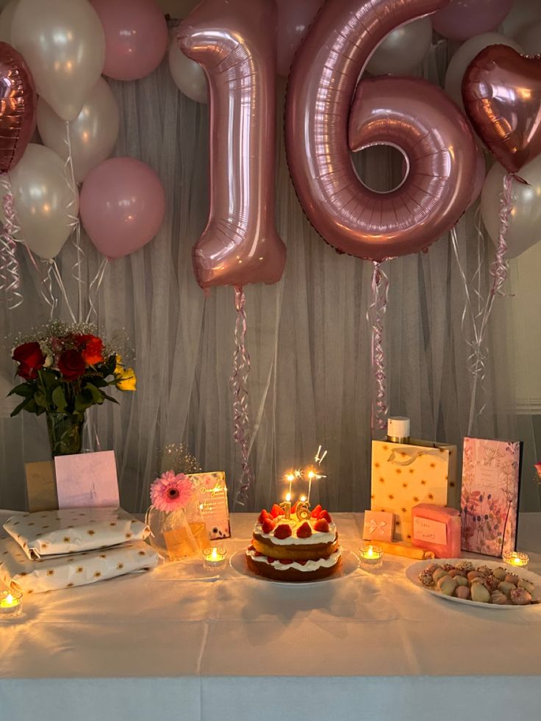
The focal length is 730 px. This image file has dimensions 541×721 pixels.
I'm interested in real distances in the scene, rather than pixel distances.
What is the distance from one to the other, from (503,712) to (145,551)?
70 cm

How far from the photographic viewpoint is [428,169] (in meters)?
1.60

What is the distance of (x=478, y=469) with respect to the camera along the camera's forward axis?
1523mm

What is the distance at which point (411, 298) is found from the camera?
2.01 m

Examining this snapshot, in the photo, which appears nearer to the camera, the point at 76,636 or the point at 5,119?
the point at 76,636

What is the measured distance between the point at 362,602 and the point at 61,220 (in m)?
1.08

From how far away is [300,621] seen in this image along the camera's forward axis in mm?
1208

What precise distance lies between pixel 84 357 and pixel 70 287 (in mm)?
570

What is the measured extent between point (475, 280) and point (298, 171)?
65cm

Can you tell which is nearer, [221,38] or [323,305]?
[221,38]

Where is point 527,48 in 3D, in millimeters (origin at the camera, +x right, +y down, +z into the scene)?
(640, -776, 1808)

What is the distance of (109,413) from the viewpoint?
2.02 meters

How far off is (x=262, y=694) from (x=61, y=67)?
131cm

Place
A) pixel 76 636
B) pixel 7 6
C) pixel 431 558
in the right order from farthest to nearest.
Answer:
pixel 7 6 > pixel 431 558 > pixel 76 636

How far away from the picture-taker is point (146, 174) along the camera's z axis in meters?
1.76

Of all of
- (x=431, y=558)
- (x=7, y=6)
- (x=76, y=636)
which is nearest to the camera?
(x=76, y=636)

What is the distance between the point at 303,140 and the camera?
161cm

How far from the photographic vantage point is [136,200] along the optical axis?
1718mm

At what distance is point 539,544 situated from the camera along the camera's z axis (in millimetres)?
1597

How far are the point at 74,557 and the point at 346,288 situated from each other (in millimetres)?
1035

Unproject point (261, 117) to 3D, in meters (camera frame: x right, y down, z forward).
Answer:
(-0.02, -0.54, 1.63)

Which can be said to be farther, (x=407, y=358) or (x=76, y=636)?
(x=407, y=358)

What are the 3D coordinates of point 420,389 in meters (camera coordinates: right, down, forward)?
(0.42, 0.08, 2.02)
